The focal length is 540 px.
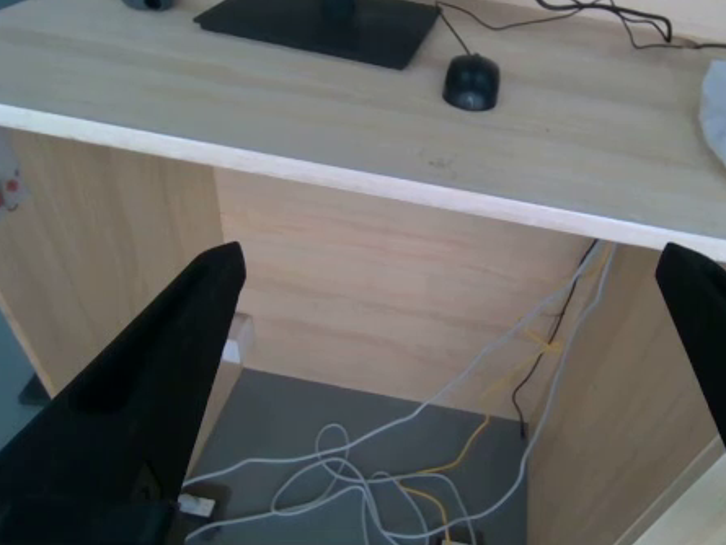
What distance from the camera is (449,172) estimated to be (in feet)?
1.265

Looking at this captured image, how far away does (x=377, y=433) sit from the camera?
123.2 cm

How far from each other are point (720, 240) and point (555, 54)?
329 millimetres

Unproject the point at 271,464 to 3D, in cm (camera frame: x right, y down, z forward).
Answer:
(-19.1, 41.9, 119.2)

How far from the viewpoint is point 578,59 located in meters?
0.584

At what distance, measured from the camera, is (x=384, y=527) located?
3.596 feet

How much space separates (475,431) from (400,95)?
0.946m

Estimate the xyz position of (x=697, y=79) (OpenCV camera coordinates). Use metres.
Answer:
(0.378, -0.218, 0.568)

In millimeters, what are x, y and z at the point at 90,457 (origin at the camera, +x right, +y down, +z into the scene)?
(-37, 26, 78)

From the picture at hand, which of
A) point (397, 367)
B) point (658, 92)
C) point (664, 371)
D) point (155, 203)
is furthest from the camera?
point (397, 367)

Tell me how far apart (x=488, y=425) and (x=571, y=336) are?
0.344 m

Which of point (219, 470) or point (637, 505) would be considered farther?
point (219, 470)

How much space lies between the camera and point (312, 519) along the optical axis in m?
1.113

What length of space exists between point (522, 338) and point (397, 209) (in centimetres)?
38.1

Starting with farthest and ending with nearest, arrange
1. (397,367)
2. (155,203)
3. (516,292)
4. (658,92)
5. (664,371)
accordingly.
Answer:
(397,367) > (516,292) > (155,203) > (664,371) > (658,92)

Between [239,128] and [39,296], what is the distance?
377 millimetres

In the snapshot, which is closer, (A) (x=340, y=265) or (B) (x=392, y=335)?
(A) (x=340, y=265)

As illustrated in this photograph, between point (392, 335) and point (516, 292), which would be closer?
point (516, 292)

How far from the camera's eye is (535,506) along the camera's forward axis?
3.513ft

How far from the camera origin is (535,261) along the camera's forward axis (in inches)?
37.34

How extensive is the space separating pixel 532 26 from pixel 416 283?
520 mm

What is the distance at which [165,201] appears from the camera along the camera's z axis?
830mm

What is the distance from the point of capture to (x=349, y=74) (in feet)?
1.644
